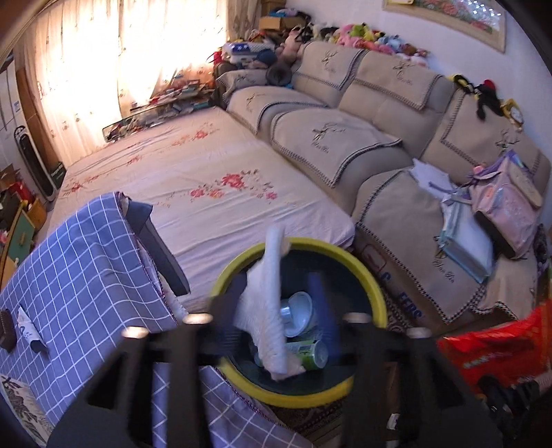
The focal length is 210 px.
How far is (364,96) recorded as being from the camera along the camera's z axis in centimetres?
112.3

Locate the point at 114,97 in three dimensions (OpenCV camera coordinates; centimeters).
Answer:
(-171.6, -139.0, 145.7)

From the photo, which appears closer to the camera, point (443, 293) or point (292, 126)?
point (443, 293)

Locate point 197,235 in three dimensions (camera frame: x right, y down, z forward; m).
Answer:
(-0.329, 0.037, 0.868)

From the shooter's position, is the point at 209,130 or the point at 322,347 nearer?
the point at 322,347

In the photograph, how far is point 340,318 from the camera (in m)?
0.080

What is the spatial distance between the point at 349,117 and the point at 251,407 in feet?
4.440

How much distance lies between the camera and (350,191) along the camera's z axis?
87.0 centimetres

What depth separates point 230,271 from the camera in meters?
0.267

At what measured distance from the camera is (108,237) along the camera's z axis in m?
0.239

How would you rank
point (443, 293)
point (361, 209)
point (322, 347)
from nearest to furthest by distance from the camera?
point (322, 347) → point (443, 293) → point (361, 209)

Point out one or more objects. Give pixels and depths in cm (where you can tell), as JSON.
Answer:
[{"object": "blue checked cloth", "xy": [80, 275]}, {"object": "yellow-rimmed trash bin", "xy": [373, 296], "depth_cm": 25.4}, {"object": "white cloth", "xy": [267, 299]}, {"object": "beige sofa", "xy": [379, 144], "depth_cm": 89.4}, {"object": "flowered floor mat", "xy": [193, 179], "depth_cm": 112.2}]

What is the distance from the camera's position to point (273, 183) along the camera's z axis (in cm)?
110.9

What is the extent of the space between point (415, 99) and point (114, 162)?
7.043 ft

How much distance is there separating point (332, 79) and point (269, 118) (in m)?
0.645

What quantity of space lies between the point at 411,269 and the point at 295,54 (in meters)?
1.999

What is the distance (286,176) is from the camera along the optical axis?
45.28 inches

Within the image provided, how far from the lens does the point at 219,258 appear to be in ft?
2.631
